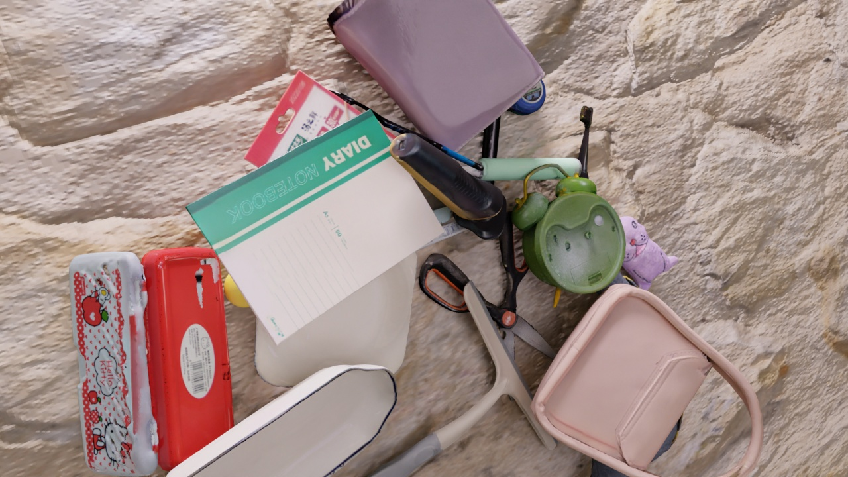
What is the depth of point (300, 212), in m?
0.58
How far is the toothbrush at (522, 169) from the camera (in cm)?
70.4
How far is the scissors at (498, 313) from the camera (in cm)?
72.2
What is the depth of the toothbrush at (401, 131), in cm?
64.2
